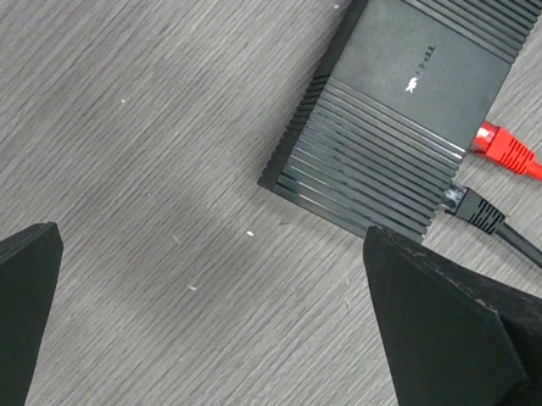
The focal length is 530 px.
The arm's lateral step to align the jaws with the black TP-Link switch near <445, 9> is 9.0 cm right.
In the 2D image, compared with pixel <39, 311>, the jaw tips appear higher.
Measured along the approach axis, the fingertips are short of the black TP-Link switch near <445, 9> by 9.6 cm.
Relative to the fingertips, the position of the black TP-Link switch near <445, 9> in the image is higher.
